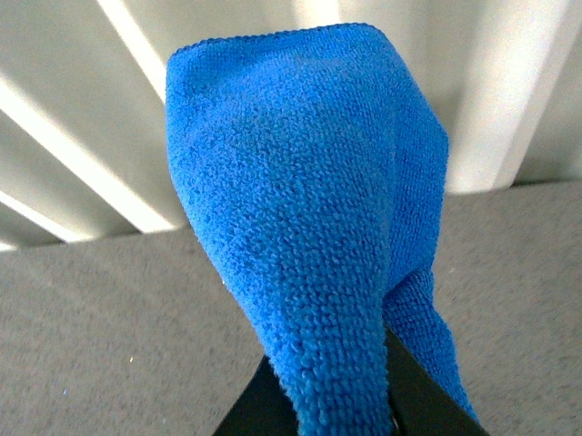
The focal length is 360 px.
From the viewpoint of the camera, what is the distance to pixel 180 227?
52.7 centimetres

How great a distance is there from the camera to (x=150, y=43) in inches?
10.87

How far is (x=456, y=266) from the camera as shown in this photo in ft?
1.289

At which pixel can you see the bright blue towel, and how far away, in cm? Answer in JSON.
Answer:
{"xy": [300, 201], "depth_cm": 7.8}

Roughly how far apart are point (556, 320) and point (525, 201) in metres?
0.141

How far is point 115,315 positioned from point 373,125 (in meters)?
0.460

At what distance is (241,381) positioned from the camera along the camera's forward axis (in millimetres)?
380

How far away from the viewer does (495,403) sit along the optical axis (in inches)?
12.47

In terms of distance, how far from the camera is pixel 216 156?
9.4 centimetres

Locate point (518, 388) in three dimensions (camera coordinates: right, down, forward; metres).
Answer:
(0.202, 0.146, 0.319)

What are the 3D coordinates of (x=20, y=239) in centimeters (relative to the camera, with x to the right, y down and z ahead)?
(-43.6, 2.6, 57.9)

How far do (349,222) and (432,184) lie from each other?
0.075m

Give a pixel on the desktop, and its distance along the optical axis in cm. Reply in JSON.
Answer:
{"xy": [101, 310], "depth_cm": 47.5}

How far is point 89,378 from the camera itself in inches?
16.72

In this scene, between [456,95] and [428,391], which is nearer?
[428,391]

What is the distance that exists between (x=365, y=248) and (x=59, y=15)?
1.217 feet

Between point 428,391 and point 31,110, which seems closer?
point 428,391

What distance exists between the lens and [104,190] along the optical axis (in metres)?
0.463

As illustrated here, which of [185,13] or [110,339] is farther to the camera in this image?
[110,339]
